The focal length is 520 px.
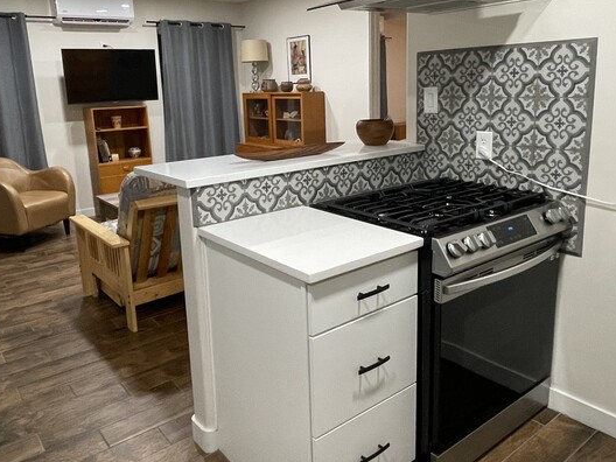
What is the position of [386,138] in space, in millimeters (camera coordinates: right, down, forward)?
(370, -438, 2411)

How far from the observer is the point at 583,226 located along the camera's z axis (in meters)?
2.00

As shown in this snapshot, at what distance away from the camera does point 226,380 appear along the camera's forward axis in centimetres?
192

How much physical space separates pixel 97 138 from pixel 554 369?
4993mm

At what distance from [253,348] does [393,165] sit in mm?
1107

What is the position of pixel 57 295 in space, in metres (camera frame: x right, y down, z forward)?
(-1.72, 0.44, 3.64)

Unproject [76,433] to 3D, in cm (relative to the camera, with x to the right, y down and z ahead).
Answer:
(-95, 83, 223)

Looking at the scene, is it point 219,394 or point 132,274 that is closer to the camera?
point 219,394

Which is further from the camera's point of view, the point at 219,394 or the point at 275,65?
the point at 275,65

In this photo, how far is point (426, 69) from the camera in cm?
239

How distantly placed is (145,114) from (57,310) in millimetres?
3023

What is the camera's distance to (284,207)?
2.03m

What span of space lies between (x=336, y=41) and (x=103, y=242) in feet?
11.1

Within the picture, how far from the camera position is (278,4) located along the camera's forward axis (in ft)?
19.2

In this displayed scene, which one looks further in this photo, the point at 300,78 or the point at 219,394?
the point at 300,78

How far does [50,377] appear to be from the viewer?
2649 millimetres

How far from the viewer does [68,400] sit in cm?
246

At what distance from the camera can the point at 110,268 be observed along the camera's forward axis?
3.19 meters

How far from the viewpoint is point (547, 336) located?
2.15 metres

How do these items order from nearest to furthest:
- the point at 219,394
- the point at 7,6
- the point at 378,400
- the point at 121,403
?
the point at 378,400, the point at 219,394, the point at 121,403, the point at 7,6

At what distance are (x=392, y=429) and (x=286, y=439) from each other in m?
0.35

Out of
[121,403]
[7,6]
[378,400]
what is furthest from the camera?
[7,6]

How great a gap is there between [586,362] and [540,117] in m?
0.99
